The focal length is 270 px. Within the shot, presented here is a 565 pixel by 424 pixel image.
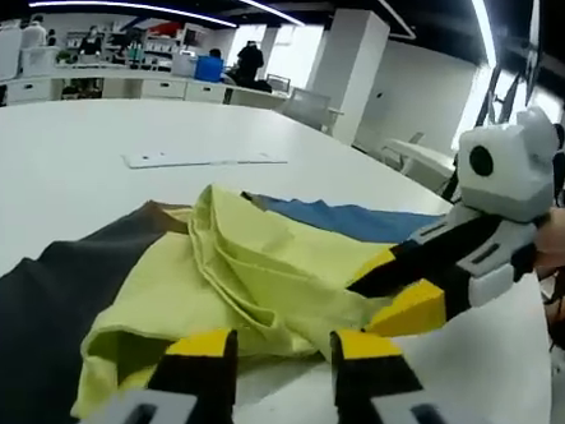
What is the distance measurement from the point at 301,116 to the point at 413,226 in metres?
2.57

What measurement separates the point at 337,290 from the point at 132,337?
11.8cm

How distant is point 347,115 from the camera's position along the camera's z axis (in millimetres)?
4104

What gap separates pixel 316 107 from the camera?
9.018 feet

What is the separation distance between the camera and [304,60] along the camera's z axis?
15.654 ft

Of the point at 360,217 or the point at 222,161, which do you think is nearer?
the point at 360,217

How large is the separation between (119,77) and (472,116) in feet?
16.00

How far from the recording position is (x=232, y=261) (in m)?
0.17

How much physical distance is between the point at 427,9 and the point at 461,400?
14.382ft

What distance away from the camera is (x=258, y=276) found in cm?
16.1

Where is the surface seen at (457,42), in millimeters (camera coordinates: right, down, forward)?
(2887, -2822, 3081)

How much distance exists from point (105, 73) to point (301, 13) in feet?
14.06

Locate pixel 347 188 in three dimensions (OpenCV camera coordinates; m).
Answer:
(0.118, -0.043, 0.478)

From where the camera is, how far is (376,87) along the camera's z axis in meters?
4.50

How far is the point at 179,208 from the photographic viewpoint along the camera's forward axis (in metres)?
0.25

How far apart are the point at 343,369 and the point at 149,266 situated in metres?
0.15

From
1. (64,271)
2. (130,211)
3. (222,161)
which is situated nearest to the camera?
(64,271)

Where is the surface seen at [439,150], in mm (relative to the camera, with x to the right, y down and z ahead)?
(2707, -1084, 3998)

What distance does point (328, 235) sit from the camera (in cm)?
29.2

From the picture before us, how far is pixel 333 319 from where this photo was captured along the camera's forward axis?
15.1cm

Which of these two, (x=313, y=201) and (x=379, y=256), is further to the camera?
(x=313, y=201)

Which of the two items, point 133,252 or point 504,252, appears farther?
point 133,252

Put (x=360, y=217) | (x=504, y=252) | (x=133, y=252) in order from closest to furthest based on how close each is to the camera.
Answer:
(x=504, y=252) < (x=133, y=252) < (x=360, y=217)
